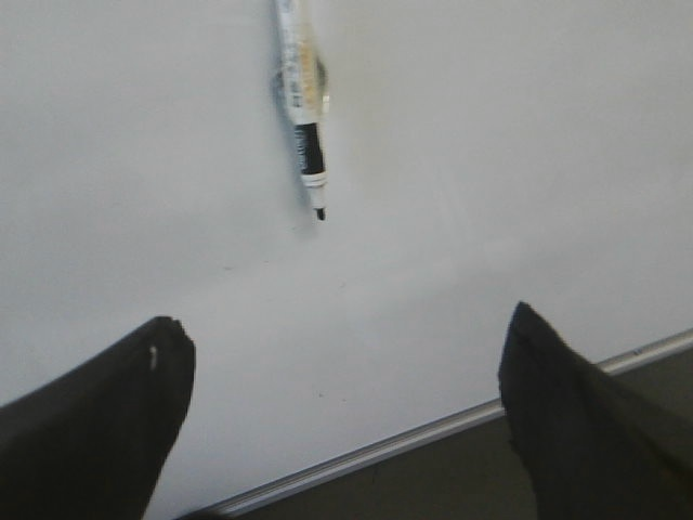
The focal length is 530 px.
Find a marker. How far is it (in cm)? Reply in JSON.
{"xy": [301, 86], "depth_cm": 28.3}
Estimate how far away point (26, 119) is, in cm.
28.8
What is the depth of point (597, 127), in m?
0.35
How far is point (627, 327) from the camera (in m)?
0.41
